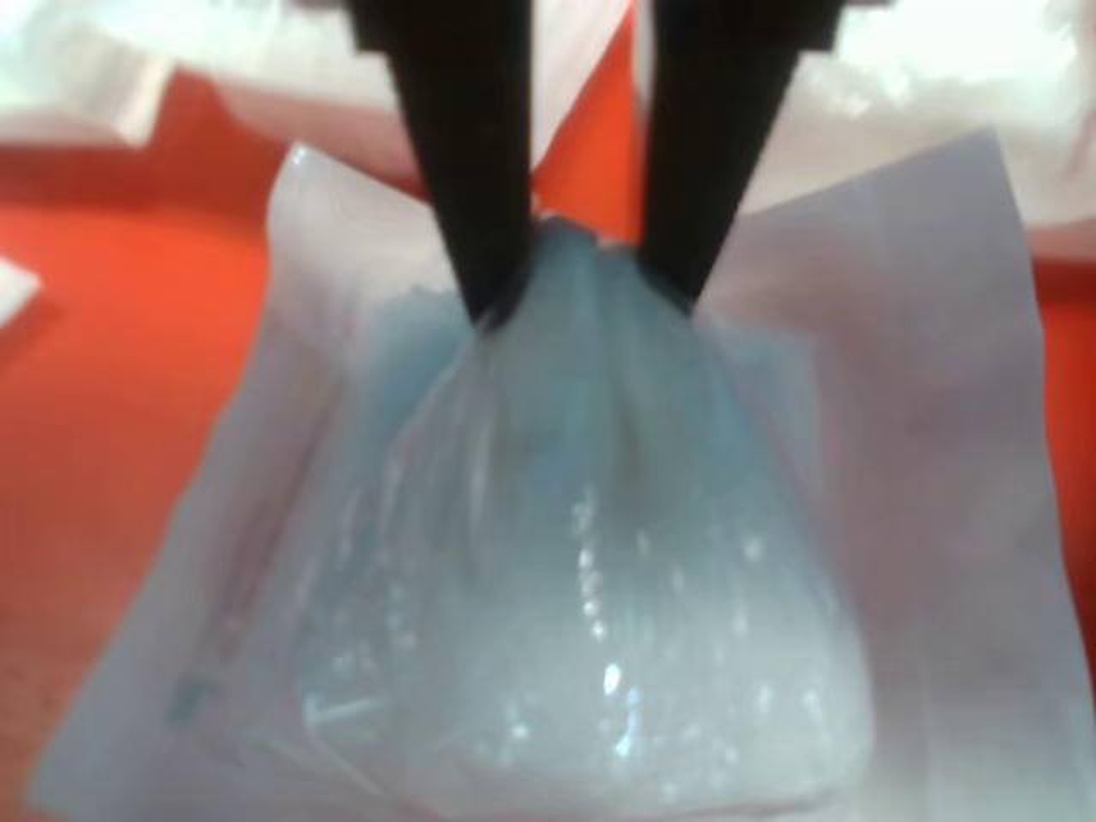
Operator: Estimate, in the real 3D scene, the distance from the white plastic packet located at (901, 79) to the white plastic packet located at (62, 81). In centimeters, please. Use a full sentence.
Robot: The white plastic packet located at (901, 79) and the white plastic packet located at (62, 81) are 13.9 cm apart.
